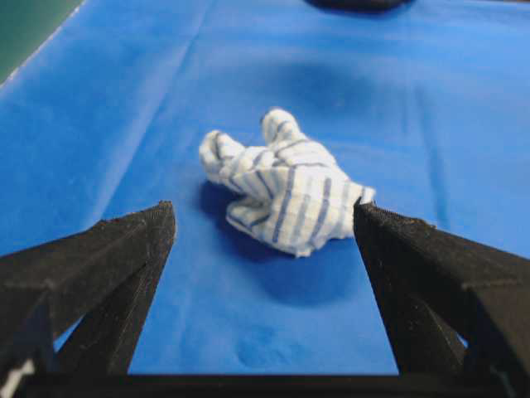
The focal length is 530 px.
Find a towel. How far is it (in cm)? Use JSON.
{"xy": [286, 191], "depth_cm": 39.1}
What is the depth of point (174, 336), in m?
0.374
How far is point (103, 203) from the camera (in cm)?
45.5
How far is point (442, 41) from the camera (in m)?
0.675
